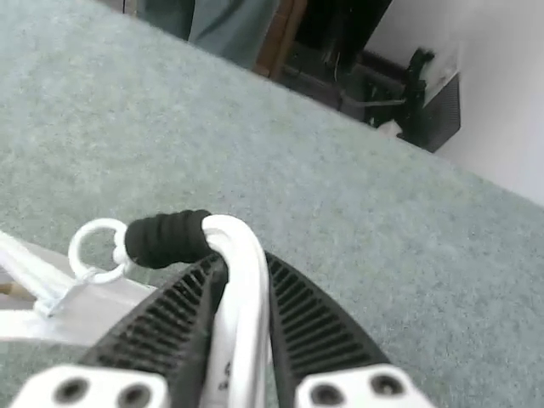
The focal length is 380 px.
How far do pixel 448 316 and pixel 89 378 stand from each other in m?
0.421

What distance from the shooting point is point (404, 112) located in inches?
68.37

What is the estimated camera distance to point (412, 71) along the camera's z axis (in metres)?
1.811

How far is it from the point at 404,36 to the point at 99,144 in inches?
68.09

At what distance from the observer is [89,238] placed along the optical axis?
359mm

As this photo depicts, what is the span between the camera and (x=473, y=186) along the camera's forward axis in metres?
0.529

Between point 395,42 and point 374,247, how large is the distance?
165.7cm

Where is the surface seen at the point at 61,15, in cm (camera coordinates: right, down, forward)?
(-26.0, -23.3, 48.9)

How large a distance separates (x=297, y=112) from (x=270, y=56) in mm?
1065

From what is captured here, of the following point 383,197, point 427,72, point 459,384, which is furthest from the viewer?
point 427,72

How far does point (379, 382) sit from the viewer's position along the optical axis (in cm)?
7.8

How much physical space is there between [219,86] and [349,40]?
1.513 m

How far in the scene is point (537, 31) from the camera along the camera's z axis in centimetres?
107.4

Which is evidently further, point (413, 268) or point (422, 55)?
point (422, 55)

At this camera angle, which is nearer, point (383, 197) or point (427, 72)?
point (383, 197)

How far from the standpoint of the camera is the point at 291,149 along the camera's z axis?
478mm

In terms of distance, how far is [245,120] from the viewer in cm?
48.1

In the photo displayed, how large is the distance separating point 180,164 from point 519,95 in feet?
3.400

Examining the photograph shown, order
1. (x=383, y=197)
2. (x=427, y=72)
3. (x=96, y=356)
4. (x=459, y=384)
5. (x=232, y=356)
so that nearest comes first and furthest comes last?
(x=96, y=356) → (x=232, y=356) → (x=459, y=384) → (x=383, y=197) → (x=427, y=72)

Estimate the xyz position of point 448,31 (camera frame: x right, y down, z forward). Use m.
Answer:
(0.778, -0.730, 1.670)

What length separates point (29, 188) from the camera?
14.48 inches

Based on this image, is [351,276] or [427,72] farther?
[427,72]

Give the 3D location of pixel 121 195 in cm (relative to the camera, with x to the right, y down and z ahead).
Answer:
(-14.7, -0.5, 38.8)
